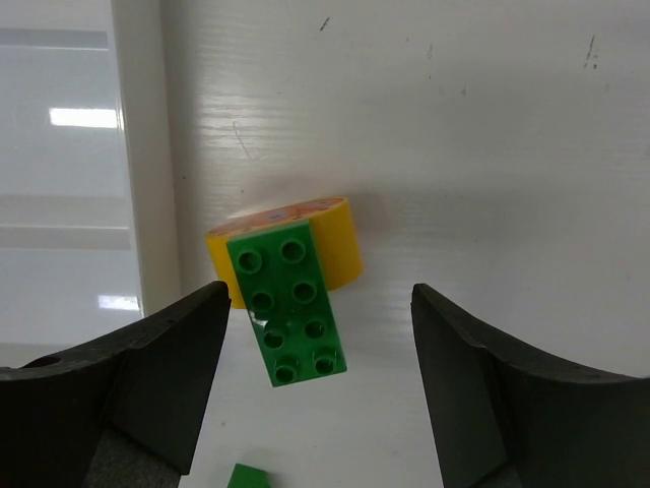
Is the small green brick at [276, 266] in line with the gripper's direction of pointing to within 1 cm?
no

Could you work out how the small green brick at [276, 266] must move to reach the yellow block at [328, 214], in terms of the camera's left/right, up/down and forward/back?
right: 1.8 cm, up: 1.9 cm, forward: 0.7 cm

